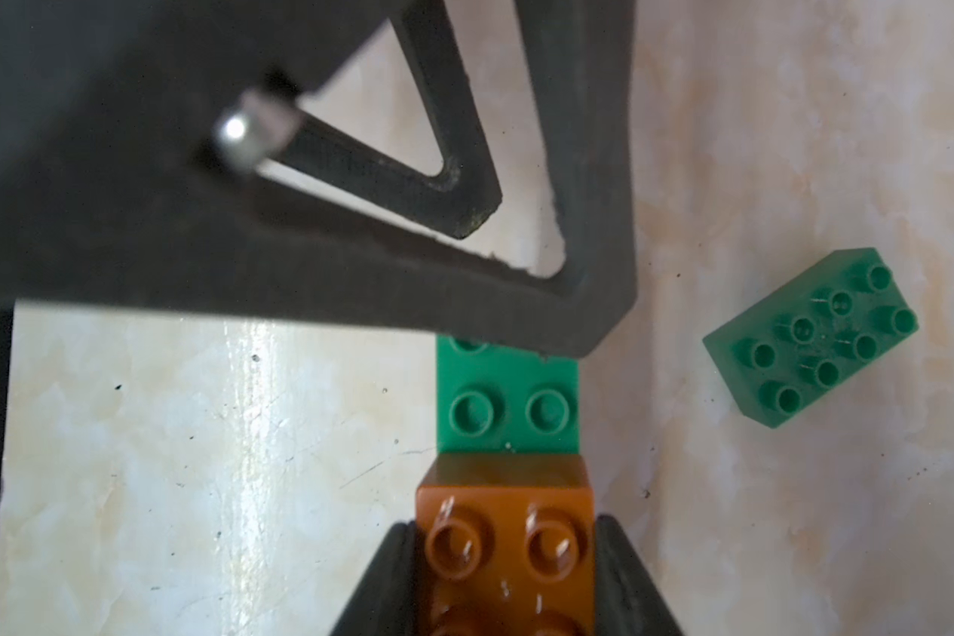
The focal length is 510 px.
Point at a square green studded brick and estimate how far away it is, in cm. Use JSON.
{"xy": [833, 318], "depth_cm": 17.5}
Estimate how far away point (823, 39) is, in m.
0.201
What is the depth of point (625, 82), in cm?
6.2
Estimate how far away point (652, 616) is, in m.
0.070
